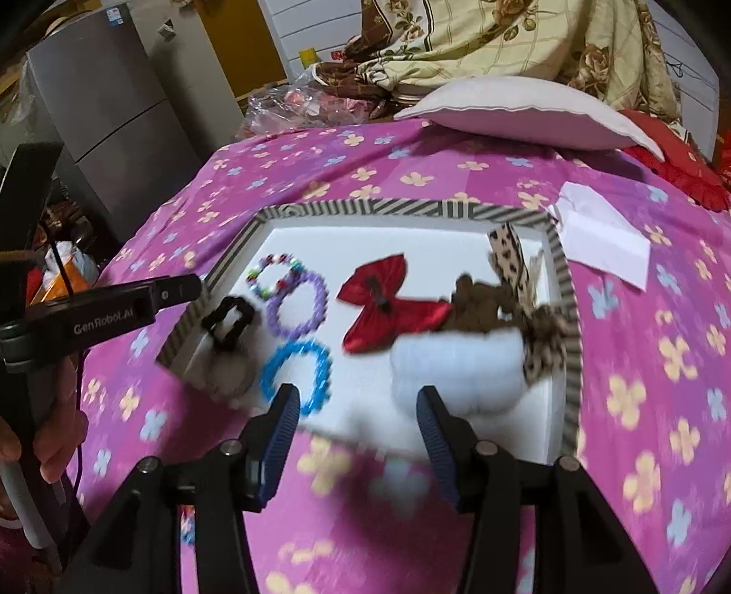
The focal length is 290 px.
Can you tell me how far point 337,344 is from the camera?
231 millimetres

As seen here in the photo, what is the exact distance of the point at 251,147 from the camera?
26.86 inches

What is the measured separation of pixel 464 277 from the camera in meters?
0.21

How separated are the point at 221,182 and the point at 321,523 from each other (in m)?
0.65

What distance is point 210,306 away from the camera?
11.01 inches

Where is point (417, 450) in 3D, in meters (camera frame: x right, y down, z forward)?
(0.034, 0.098, 0.166)

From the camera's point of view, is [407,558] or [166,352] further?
[166,352]

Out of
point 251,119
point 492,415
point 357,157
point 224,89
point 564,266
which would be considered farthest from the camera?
point 224,89

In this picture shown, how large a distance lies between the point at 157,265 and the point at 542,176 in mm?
634

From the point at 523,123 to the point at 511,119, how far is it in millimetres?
21

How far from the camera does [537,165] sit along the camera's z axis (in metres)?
0.36

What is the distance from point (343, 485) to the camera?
0.16 metres

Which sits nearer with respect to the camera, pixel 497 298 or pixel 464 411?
pixel 464 411

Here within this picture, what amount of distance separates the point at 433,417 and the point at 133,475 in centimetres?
10.0

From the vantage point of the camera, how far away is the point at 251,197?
0.47 meters

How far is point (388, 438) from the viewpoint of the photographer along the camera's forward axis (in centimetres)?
17.5

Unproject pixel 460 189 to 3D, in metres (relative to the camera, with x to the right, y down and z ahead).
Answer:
(0.123, -0.140, 0.343)

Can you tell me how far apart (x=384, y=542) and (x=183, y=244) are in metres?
0.51

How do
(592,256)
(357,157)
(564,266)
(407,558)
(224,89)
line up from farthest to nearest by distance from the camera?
1. (224,89)
2. (357,157)
3. (592,256)
4. (564,266)
5. (407,558)

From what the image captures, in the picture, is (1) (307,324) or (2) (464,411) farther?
(1) (307,324)

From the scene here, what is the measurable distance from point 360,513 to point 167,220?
0.67 m

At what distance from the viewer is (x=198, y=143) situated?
1.34 meters

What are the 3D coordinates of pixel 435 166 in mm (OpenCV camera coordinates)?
(105, -196, 395)
